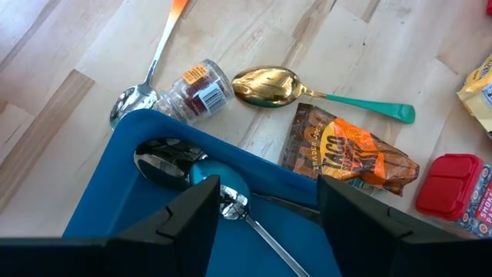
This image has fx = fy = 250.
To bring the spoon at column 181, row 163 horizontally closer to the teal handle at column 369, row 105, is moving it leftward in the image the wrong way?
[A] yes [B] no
[A] yes
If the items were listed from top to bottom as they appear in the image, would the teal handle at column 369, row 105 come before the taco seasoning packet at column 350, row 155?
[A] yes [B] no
[A] yes
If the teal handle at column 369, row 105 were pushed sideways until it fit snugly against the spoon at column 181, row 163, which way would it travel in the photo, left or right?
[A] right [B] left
[B] left
